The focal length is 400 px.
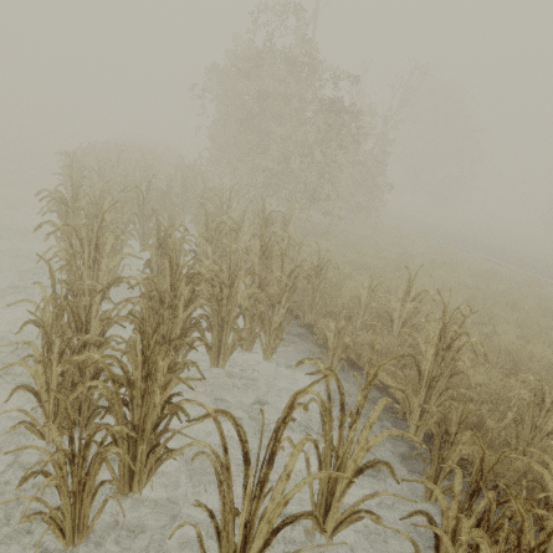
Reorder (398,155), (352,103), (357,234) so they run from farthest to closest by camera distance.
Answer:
(398,155)
(357,234)
(352,103)

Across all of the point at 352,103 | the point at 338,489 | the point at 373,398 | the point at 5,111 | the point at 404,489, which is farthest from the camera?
the point at 5,111

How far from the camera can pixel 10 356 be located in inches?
208

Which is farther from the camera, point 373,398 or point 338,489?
point 373,398

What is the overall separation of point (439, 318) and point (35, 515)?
4.45 metres

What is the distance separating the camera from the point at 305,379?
5.82m

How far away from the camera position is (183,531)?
332 centimetres

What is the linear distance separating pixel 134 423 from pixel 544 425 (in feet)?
13.6

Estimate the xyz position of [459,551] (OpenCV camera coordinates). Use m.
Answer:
(1.13, 1.70, 2.34)

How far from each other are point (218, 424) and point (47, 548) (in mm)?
2012

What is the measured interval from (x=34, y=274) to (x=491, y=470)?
8330 millimetres

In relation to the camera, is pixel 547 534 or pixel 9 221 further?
pixel 9 221

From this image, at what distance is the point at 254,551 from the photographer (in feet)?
7.94

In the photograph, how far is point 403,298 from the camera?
626 centimetres

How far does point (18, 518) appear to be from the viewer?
10.6ft

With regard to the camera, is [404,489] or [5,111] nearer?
[404,489]

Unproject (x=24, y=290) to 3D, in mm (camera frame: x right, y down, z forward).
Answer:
(-4373, 250, 7222)

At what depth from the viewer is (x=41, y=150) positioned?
28111 millimetres

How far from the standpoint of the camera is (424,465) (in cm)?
382

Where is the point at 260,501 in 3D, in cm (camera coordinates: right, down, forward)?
(-9, 132, 230)

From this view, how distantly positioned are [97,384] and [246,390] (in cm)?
266

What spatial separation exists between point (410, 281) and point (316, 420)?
2580mm
